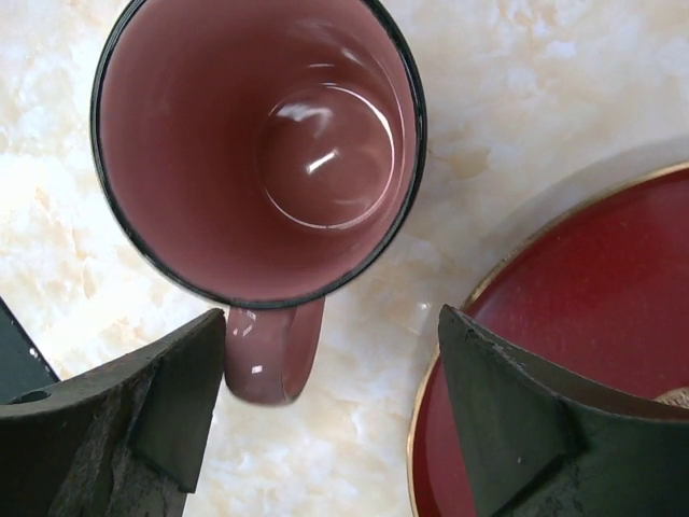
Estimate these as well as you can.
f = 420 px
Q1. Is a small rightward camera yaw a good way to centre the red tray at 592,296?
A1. yes

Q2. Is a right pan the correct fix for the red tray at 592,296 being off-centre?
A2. yes

